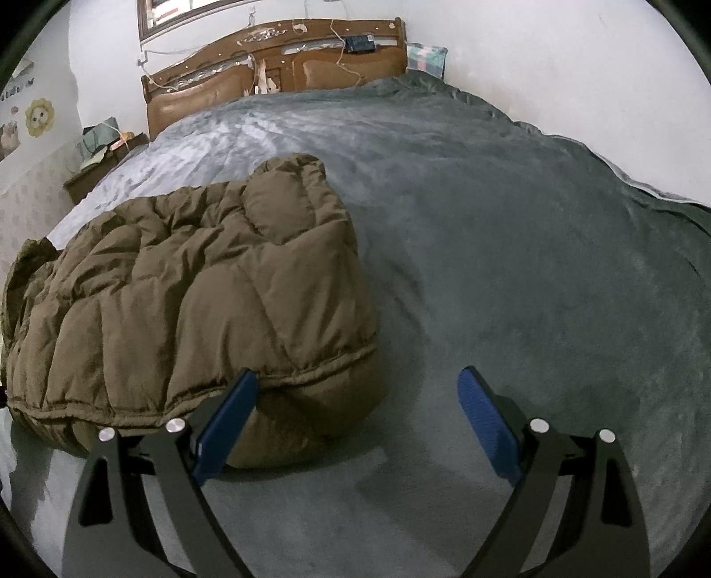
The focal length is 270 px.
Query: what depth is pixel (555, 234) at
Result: Maybe 270 mm.
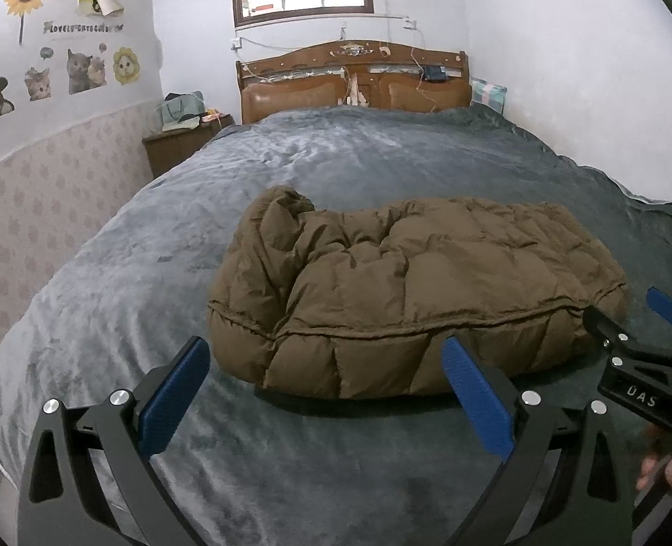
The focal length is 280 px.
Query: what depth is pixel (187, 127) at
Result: Maybe 1684 mm.
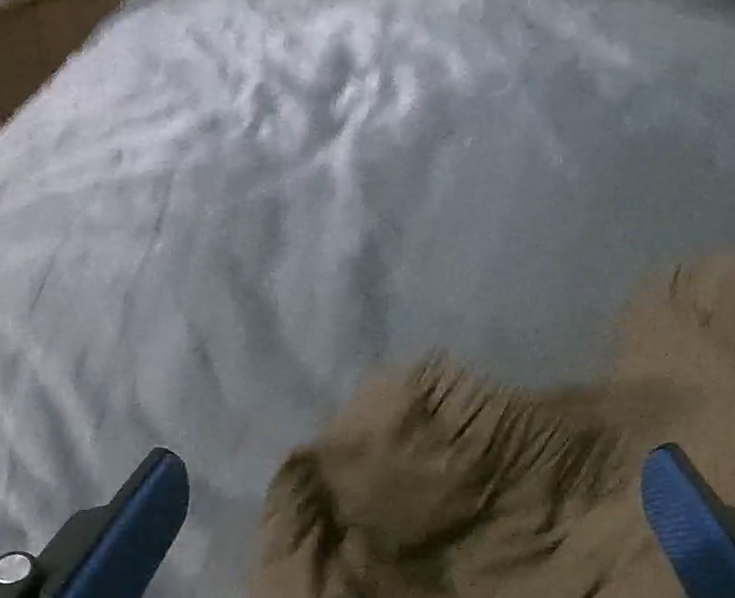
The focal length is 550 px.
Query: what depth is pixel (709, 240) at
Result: Maybe 437 mm.
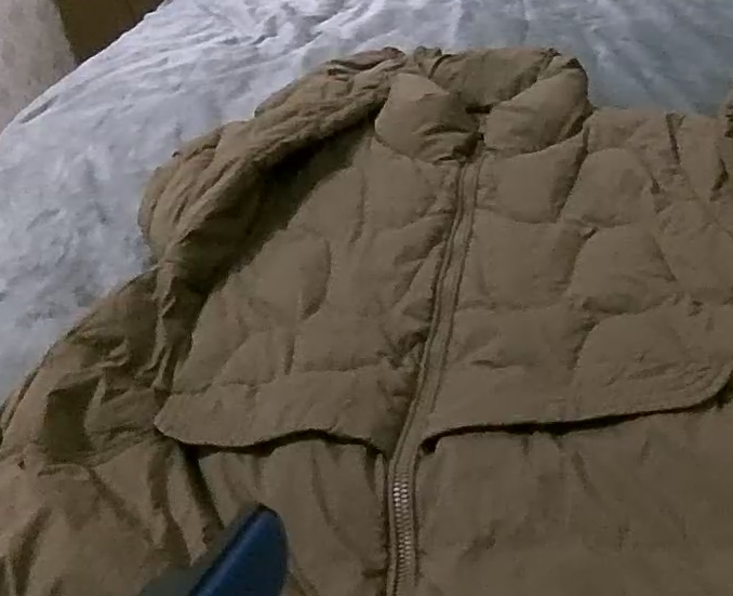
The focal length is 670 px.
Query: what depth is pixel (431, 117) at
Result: Maybe 565 mm.
